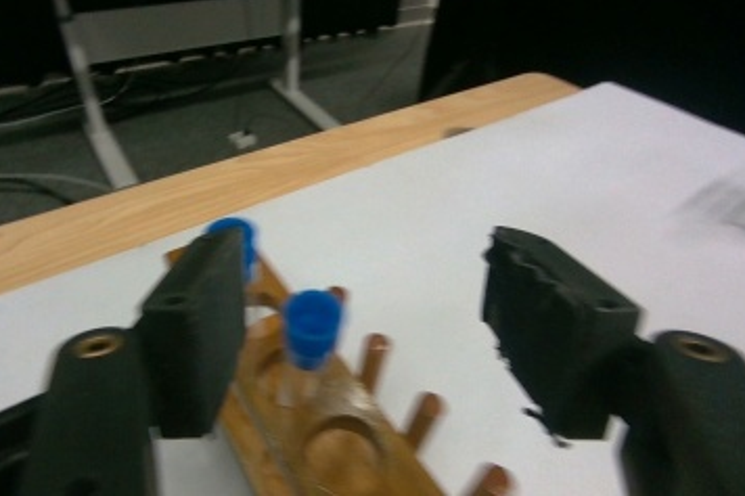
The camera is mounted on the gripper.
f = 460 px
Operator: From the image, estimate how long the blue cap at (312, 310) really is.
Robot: 2.1 cm
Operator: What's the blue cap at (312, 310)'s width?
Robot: 1.3 cm
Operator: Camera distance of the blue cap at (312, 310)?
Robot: 12.3 cm
